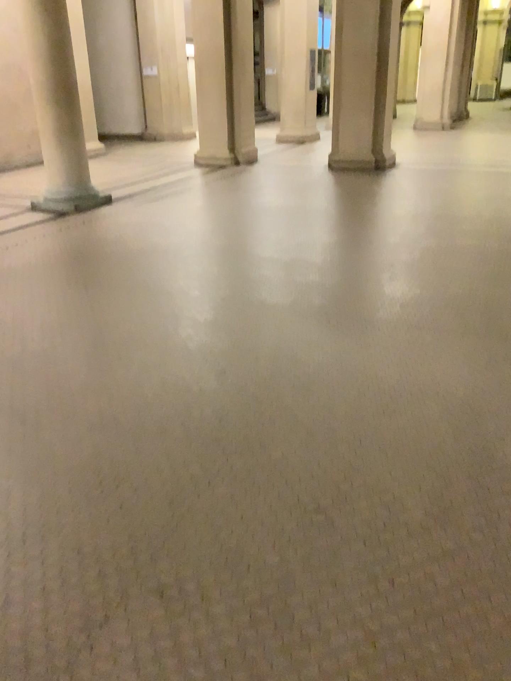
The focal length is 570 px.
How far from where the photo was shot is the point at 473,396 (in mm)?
2793

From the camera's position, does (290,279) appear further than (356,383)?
Yes

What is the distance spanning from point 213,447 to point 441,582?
1069mm

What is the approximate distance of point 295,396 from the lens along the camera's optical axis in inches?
112

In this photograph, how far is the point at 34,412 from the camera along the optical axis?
9.07 feet

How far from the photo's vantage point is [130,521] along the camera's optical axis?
6.72ft

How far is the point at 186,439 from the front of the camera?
2512 millimetres

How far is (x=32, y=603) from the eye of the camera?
173 centimetres

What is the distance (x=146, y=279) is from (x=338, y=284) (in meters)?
1.56

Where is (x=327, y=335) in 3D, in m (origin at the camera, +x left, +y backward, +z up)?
(-0.46, -3.55, -0.01)

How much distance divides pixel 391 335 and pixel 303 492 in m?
1.62

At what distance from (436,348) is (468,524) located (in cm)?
149

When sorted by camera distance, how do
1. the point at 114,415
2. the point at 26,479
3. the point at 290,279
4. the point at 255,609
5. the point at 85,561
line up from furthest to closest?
1. the point at 290,279
2. the point at 114,415
3. the point at 26,479
4. the point at 85,561
5. the point at 255,609

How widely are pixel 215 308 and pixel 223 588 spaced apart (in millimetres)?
2466

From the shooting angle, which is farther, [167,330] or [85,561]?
[167,330]

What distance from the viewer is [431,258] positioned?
4977mm

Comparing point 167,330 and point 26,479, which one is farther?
point 167,330

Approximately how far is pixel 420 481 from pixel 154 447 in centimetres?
112

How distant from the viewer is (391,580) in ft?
5.82

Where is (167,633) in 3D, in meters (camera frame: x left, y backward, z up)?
(0.25, -1.62, -0.86)

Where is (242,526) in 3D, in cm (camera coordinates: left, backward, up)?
(4, -201, -69)

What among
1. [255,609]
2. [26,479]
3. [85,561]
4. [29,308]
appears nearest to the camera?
[255,609]

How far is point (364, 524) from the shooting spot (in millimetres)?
2004
